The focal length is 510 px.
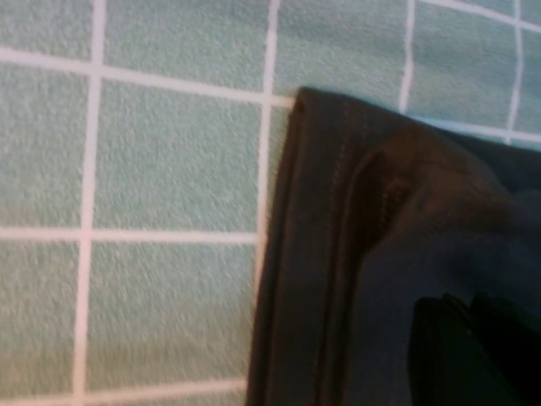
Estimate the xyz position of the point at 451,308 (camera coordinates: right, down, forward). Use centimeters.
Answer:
(3.8, 2.2, 10.7)

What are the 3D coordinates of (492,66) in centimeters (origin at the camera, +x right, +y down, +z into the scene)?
(7.6, -4.7, 17.7)

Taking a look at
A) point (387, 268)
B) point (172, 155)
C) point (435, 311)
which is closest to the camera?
point (435, 311)

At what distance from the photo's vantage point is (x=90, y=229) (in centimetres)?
12.3

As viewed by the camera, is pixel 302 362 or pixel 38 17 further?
pixel 302 362

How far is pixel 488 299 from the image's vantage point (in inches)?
4.42

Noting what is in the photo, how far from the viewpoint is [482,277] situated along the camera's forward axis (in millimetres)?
163

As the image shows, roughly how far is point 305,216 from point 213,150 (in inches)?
1.25

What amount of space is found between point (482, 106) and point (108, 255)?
131mm

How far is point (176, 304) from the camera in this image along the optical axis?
13.2 centimetres

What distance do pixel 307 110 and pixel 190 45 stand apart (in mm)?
37

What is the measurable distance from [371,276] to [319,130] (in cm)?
4.5

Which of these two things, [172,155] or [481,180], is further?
[481,180]

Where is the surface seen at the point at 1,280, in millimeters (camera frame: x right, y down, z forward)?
(-61, 18, 115)

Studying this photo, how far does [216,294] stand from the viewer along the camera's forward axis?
136mm

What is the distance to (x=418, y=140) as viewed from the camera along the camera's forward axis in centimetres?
15.7

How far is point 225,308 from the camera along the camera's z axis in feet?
0.449

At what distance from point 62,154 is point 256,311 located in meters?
0.064

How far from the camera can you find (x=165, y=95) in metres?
0.130

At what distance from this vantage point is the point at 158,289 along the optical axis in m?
0.130

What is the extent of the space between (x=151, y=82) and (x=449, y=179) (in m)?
0.092

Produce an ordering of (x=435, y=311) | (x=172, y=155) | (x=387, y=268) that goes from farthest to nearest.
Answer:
(x=387, y=268) → (x=172, y=155) → (x=435, y=311)

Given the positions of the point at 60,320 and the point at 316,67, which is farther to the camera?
the point at 316,67
